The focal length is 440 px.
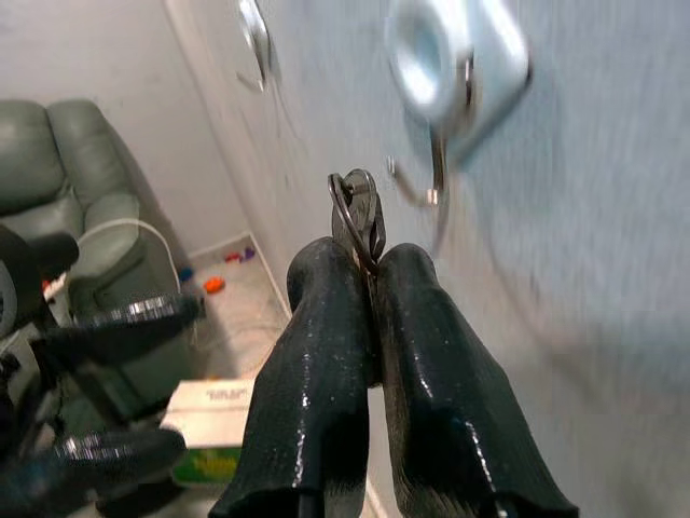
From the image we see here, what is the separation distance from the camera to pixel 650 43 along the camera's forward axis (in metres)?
0.075

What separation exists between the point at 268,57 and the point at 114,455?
28.7 cm

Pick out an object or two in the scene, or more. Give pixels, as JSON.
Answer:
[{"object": "keys", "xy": [356, 210]}]

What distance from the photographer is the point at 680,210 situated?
81 millimetres

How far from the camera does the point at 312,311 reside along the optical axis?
7.2 cm

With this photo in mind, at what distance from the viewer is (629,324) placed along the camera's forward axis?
0.333 ft

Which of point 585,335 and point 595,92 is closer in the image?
point 595,92

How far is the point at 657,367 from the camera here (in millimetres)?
99

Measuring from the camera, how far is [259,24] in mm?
313

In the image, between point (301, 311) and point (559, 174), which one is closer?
point (301, 311)

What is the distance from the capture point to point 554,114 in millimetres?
99

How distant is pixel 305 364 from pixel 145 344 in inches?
7.68

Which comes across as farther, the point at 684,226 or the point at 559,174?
the point at 559,174

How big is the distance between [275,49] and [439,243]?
0.217 metres

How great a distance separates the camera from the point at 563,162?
0.101 meters

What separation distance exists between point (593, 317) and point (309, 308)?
0.080 m

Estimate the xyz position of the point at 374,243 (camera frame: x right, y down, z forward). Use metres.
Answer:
(0.007, -0.003, 0.103)

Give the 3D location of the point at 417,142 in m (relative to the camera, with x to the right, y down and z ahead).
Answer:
(0.028, -0.042, 0.161)
